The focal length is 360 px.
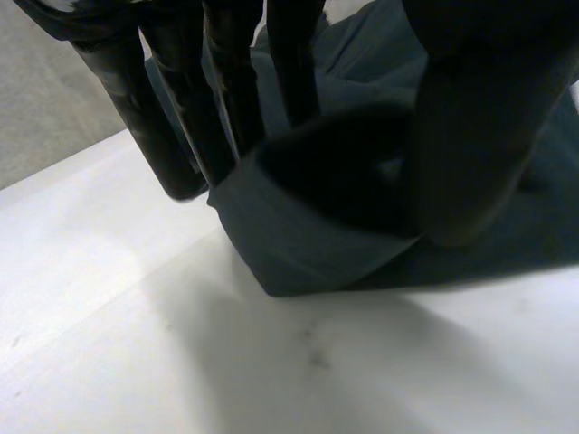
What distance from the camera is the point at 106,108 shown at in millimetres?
666

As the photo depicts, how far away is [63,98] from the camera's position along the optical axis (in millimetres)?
622

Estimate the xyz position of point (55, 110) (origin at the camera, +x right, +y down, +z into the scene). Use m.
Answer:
(-0.414, -0.193, 0.620)

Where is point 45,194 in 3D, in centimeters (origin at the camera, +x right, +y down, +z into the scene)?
(-36.6, -3.8, 52.6)

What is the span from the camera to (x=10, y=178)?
607 millimetres

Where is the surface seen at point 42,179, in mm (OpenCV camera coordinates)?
(-408, -67, 578)

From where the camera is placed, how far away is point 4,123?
58.3 centimetres

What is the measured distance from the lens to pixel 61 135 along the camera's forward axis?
0.635m

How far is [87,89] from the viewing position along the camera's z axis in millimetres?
640

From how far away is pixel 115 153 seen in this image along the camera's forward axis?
59.8 centimetres

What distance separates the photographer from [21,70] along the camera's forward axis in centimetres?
57.8

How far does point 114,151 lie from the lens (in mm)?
607
